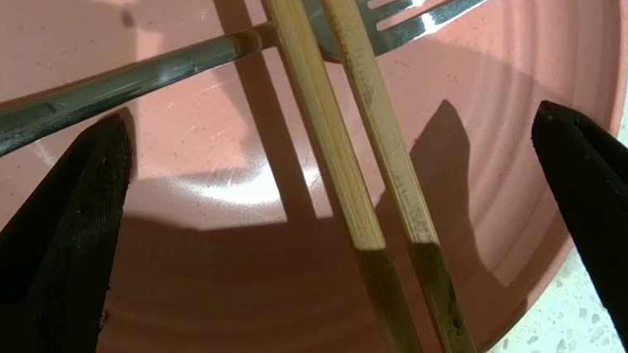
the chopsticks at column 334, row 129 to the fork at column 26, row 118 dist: 0.06 m
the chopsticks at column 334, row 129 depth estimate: 0.11 m
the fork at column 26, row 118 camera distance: 0.11 m
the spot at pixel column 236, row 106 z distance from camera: 0.13 m
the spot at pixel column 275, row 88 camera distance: 0.14 m
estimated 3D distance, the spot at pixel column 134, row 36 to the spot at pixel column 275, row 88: 0.04 m
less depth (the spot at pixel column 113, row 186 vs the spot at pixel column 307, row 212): The spot at pixel column 113, row 186
